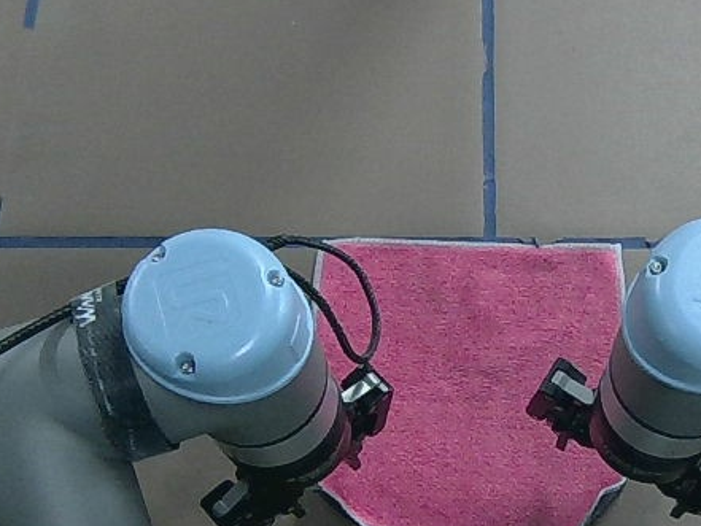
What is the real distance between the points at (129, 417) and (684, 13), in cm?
67.2
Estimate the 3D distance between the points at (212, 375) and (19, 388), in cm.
8.8
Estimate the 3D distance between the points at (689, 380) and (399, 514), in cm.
37.6
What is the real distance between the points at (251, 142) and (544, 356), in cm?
31.2
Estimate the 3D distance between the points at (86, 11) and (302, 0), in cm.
18.7
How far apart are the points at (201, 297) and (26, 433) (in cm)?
9.8
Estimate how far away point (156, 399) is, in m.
0.500
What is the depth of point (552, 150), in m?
0.931
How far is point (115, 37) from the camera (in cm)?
96.4
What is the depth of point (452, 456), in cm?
83.0
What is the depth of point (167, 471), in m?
0.827
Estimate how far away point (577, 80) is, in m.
0.955
